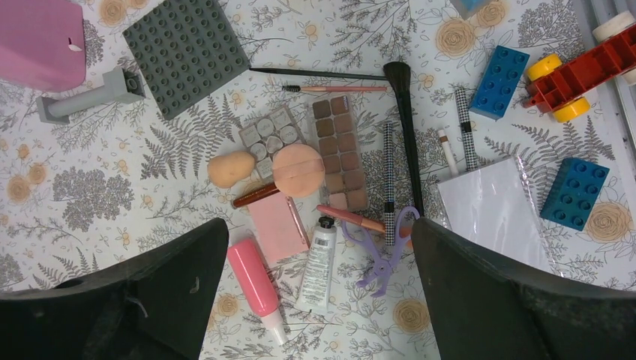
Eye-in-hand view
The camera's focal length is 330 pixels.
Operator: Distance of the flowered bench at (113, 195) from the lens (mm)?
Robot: 430
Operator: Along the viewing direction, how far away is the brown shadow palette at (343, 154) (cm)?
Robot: 36.1
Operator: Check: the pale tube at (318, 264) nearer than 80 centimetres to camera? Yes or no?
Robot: Yes
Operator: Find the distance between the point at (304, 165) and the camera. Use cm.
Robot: 34.9
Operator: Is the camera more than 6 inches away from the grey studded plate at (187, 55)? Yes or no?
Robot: Yes
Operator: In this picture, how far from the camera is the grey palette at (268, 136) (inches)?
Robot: 14.7
